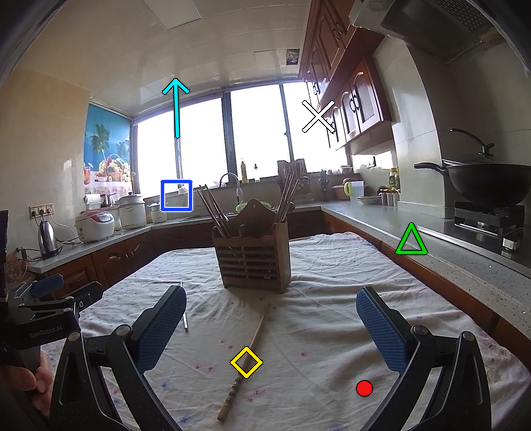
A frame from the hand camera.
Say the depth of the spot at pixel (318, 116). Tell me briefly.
Around 202.9 cm.
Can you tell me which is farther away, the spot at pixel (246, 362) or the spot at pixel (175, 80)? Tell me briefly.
The spot at pixel (175, 80) is further.
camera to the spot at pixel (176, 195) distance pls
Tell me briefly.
Close to 221.1 cm.
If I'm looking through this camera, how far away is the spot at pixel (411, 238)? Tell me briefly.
Roughly 43.2 cm.
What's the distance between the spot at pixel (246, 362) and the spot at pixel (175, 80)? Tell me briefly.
About 256.7 cm, straight-line.
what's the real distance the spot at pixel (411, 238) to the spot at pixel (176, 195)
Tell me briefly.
The distance is about 233.8 cm.
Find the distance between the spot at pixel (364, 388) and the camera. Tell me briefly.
Estimated at 14.3 cm.
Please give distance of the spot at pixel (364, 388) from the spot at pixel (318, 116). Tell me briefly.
Looks like 240.4 cm.
